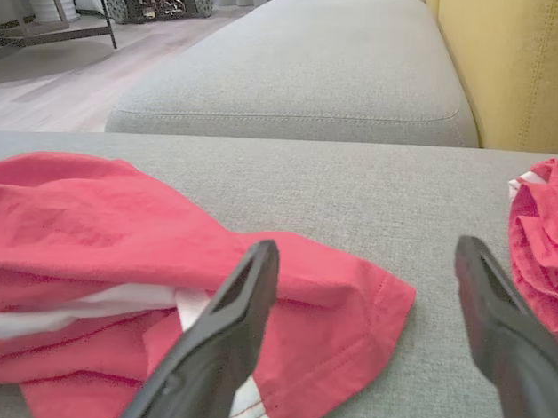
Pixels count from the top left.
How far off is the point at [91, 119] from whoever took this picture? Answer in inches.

63.6

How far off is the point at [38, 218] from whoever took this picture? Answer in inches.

8.9

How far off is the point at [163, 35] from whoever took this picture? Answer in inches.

109.8

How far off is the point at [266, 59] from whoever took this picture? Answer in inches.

29.2

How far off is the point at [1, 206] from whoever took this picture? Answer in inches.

9.2

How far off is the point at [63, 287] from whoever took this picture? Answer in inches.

7.8

